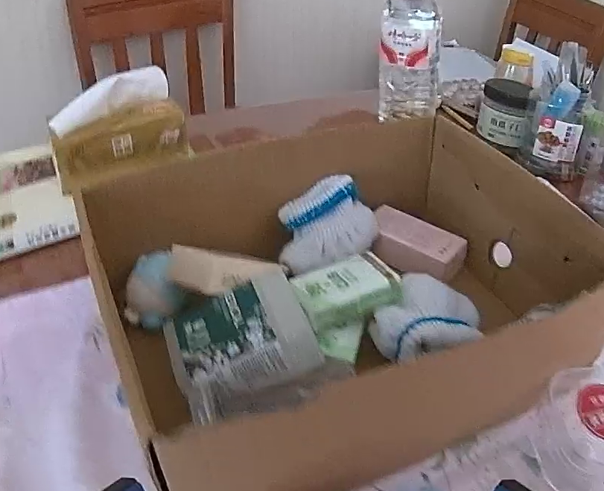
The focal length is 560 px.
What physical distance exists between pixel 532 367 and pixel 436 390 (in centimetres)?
7.3

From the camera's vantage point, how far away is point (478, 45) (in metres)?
1.59

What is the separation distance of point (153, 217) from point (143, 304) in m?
0.06

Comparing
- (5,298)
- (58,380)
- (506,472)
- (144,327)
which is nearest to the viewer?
(506,472)

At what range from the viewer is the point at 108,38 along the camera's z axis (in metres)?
1.15

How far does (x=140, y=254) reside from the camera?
384 millimetres

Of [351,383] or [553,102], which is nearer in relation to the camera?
[351,383]

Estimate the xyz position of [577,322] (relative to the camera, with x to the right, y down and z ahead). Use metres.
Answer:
(0.148, 0.037, 0.271)

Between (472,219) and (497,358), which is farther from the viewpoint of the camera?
(472,219)

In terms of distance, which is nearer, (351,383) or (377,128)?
(351,383)

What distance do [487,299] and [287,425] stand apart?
0.26 metres

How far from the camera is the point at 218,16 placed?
122.0 centimetres

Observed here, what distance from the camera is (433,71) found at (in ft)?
1.90

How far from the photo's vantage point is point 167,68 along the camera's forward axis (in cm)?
125.2

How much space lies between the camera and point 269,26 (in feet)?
4.36

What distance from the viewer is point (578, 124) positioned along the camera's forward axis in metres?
0.55

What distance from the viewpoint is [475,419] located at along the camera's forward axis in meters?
0.29

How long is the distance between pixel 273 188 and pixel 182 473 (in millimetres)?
246

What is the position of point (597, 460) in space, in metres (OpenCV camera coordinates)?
(0.162, 0.110, 0.254)

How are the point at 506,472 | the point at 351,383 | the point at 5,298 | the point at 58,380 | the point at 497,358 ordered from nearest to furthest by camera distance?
the point at 351,383
the point at 497,358
the point at 506,472
the point at 58,380
the point at 5,298

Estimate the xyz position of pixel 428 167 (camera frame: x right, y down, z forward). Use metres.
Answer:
(0.106, -0.068, 0.461)

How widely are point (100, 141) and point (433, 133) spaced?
0.965ft

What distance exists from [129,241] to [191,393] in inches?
5.30
